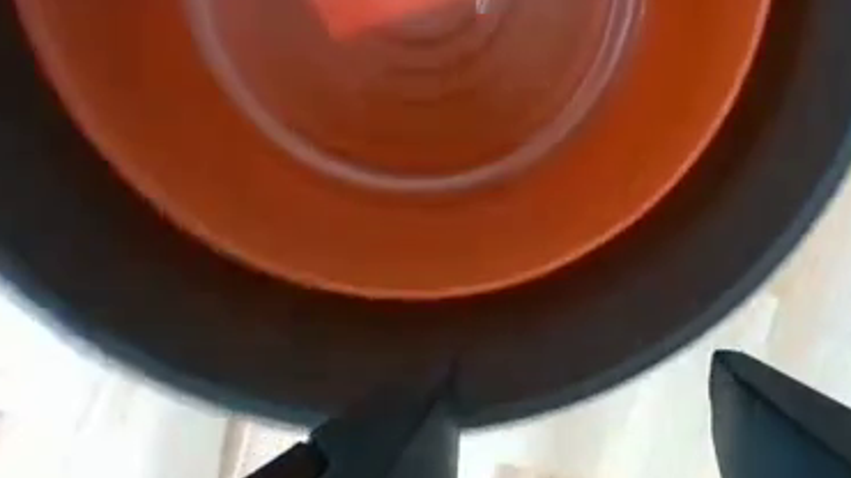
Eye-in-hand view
> Please estimate how far the round black plastic bowl at (274, 348) lies ahead of the gripper tips along its pointing axis. (in inches)
0.3 inches
> In the wrist camera image, what side-to-side and up-down translation aligns the tool tip with the round black plastic bowl at (274, 348) in inches?
Left by 1.9 inches; up by 0.1 inches
